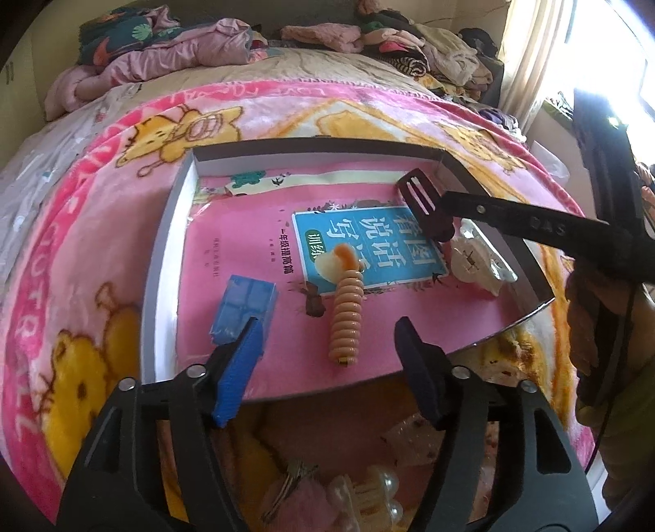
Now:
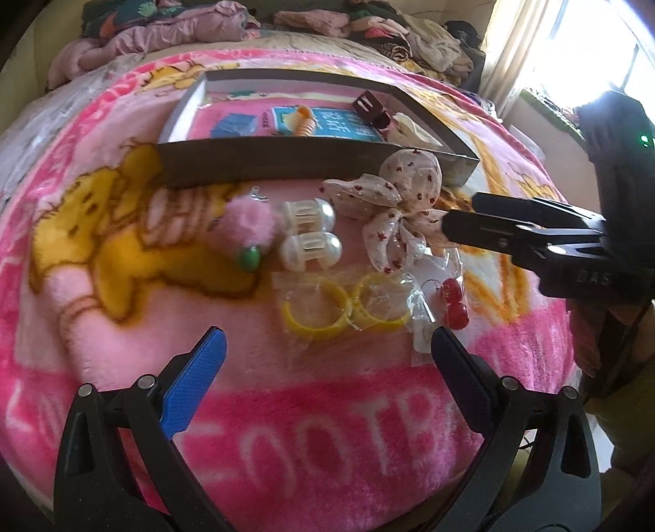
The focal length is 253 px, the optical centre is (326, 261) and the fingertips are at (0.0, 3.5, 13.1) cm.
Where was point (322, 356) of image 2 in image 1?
out of view
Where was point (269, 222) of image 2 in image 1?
[329, 521]
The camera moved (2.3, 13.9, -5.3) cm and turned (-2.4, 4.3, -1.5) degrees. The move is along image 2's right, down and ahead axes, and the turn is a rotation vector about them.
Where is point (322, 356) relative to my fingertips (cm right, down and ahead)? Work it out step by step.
Same point in image 1: out of view, so can't triangulate
Depth by eye ≈ 12.7 cm
Right of the camera ≈ -0.2 cm
Down from the camera ≈ 5.0 cm
Offset = (right, down, depth) - fingertips = (-0.2, 5.0, 12.7) - (0.0, 3.5, 13.1) = (-0.2, 1.5, -0.4) cm
Between the fingers? maybe
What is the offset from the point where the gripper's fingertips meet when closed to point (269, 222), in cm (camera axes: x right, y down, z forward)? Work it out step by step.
Same point in image 1: (329, 521)
Lens distortion: too large to triangulate
Depth by eye ≈ 12.8 cm
Right of the camera = (x - centre x) * depth / focal length = (269 - 326) * 12.8 / 253 = -2.9 cm
Down from the camera = (y - centre y) * depth / focal length = (222 - 261) * 12.8 / 253 = -2.0 cm
Offset = (right, down, depth) - fingertips = (-2.9, -2.0, 12.8) - (0.0, 3.5, 13.1) = (-2.9, -5.5, -0.3) cm
Between the fingers? no
